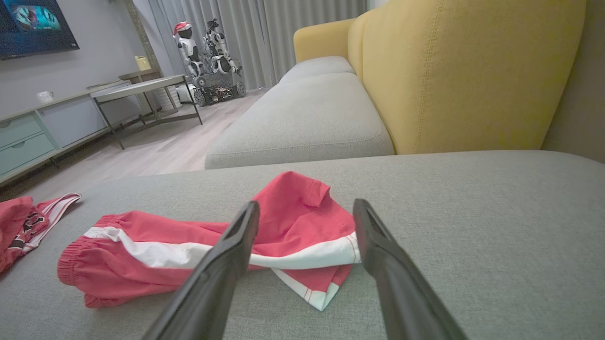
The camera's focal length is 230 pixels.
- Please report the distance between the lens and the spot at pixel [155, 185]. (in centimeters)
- 47.5 cm.
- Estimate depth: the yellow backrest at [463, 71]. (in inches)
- 17.6 in.
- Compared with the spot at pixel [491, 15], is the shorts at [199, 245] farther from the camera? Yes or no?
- No.
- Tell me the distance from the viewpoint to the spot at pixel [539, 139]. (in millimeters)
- 504 mm.
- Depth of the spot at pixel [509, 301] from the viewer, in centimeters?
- 18.5 cm.
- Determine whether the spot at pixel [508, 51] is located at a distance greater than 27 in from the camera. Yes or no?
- No.
